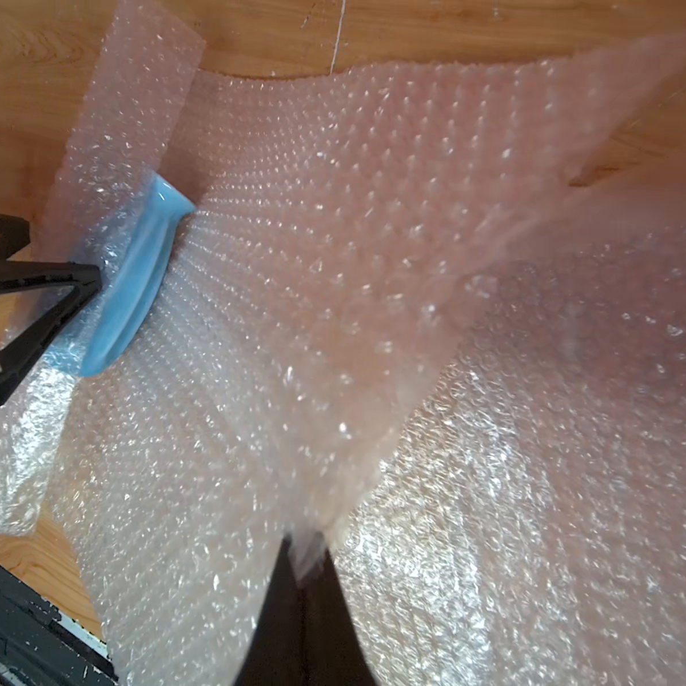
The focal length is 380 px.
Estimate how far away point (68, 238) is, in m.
0.239
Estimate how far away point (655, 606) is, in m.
0.183
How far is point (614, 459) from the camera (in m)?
0.192
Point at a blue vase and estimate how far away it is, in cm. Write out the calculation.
Position in the image: (149, 267)
Edges: (71, 374), (157, 175)
Span in the image = sqrt((157 - 71)**2 + (374 - 175)**2) = 217 px
Actual span ~ 12.6 cm
Distance = focal length * actual span / span in the image = 380 * 12.6 / 217 = 22.1 cm
